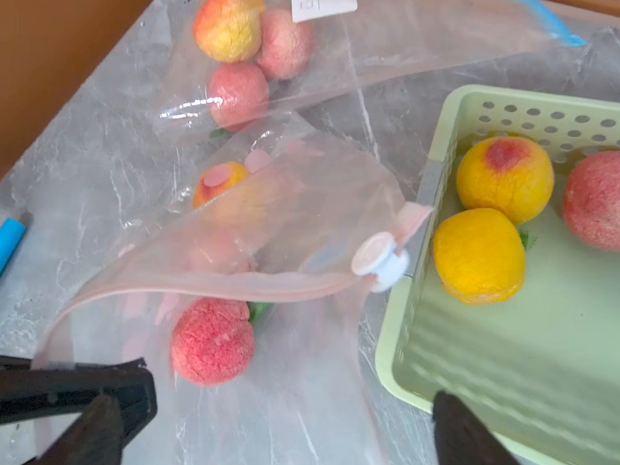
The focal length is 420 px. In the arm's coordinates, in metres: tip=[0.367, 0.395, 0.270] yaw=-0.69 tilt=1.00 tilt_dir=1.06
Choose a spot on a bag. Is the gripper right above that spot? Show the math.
Bag: pixel (273, 430)
Spot straight below the gripper: (368, 431)
Offset right in the picture ≈ -0.071 m
Offset up in the picture ≈ 0.000 m
Picture right, in the arm's axes = (cos(yaw), sin(yaw)) = (cos(-0.69), sin(-0.69)) = (0.771, -0.637)
Picture up, in the arm's axes = (-sin(yaw), cos(yaw)) = (0.637, 0.771)
Move = offset right × picture right + offset up × picture up = -0.071 × (0.771, -0.637) + 0.000 × (0.637, 0.771) = (-0.055, 0.045) m
Goal = tip + move = (0.367, 0.395) + (-0.055, 0.045) = (0.312, 0.440) m
Distance to move = √((-0.055)² + 0.045²) = 0.071 m
Lined up (within 0.02 m)? 0.071 ≥ 0.02, so no
